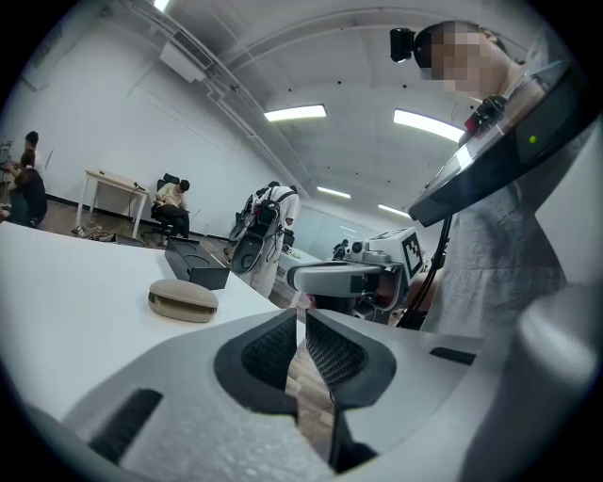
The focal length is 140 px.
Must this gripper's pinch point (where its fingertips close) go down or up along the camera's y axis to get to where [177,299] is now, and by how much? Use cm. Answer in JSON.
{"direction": "down", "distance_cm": 7.1}

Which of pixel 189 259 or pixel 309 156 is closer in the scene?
pixel 189 259

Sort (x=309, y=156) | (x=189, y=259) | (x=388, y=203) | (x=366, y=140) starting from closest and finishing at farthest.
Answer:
(x=189, y=259) → (x=366, y=140) → (x=309, y=156) → (x=388, y=203)

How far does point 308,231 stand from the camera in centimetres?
566.2

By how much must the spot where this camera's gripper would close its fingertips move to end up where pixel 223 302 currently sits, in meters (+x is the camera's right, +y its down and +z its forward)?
(-0.244, 0.134, 0.269)

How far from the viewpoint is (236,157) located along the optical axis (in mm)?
3184

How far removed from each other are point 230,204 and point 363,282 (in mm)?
4119

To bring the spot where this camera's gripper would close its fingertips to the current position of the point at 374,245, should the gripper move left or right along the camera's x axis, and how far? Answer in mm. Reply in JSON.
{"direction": "right", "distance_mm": 100}

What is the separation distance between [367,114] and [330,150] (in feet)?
5.425

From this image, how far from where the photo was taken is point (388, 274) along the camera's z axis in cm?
15.6

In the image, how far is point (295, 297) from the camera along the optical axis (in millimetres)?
1566

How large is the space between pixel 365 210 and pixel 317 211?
1.827 meters

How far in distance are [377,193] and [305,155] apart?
9.329ft

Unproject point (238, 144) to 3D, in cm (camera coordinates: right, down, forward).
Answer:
(-162.9, -246.6, 308.0)

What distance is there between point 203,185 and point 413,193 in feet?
18.848

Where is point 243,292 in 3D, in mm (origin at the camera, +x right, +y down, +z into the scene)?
(-218, 192, 490)

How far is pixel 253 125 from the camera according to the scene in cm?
292.2

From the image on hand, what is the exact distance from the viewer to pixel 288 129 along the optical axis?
3309 millimetres

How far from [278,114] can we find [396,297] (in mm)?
2986

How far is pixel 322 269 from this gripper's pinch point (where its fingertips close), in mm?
42

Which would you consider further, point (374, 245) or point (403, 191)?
point (403, 191)

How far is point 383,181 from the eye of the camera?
12.659ft

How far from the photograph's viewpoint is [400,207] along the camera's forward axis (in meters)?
4.746

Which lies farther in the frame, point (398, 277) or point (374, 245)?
point (374, 245)

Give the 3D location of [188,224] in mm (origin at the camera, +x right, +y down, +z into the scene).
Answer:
(-1940, -275, 2062)

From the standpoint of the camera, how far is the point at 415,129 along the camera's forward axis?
180.1 centimetres

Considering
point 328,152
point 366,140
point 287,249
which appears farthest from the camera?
point 328,152
